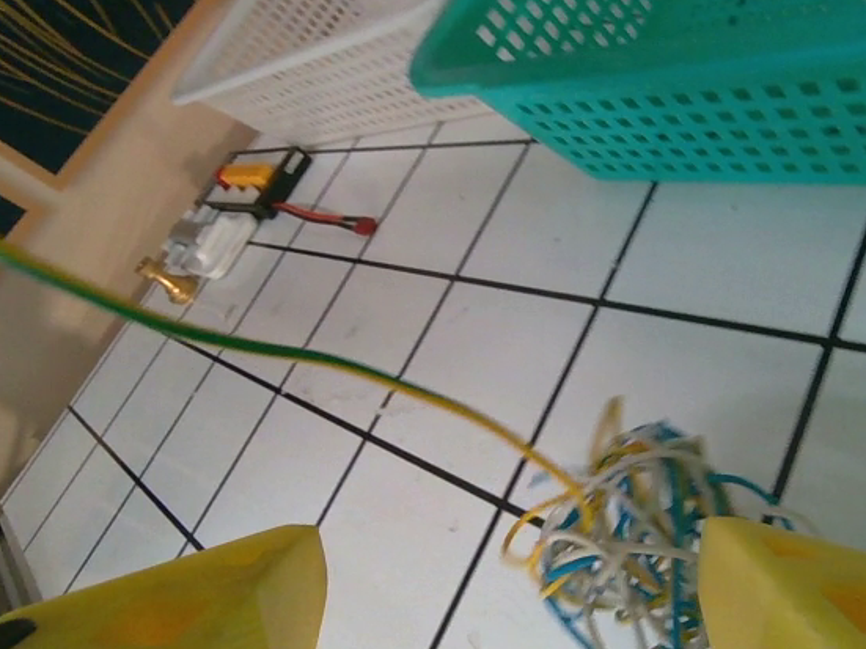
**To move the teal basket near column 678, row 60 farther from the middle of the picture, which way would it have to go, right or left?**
right

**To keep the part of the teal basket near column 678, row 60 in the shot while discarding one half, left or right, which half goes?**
left

